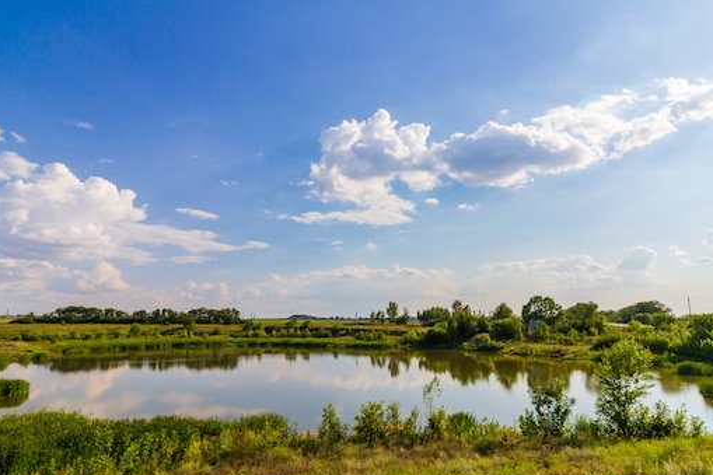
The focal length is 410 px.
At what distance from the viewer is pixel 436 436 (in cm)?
1728

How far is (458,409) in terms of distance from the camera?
25.7 meters

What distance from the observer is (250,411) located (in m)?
26.4

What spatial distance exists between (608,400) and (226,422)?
17074 mm

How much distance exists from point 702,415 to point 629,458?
17789mm

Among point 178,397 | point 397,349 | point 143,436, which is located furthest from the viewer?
point 397,349

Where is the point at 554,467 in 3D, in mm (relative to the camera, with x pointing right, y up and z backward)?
(5146, -6048, -10742)

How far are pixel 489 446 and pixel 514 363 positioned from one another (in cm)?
4227

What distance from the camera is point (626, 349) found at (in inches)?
638

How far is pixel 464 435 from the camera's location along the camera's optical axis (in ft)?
55.5

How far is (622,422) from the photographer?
16068mm

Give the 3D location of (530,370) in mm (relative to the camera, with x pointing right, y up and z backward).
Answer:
(19437, -15138, -46346)

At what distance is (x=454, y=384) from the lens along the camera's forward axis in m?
36.8

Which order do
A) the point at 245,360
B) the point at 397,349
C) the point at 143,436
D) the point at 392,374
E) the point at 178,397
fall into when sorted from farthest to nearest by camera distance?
1. the point at 397,349
2. the point at 245,360
3. the point at 392,374
4. the point at 178,397
5. the point at 143,436

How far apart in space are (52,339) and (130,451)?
7382cm

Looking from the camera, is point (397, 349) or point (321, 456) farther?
point (397, 349)

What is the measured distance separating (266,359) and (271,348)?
658 inches

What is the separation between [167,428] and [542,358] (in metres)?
54.1

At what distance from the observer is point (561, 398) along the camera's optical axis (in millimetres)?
17087

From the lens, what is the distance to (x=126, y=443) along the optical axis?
610 inches

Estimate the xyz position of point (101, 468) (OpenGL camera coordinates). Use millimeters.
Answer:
(-8896, -8108, -13845)

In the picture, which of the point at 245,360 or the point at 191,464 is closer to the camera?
the point at 191,464

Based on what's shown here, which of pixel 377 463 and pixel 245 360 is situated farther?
pixel 245 360
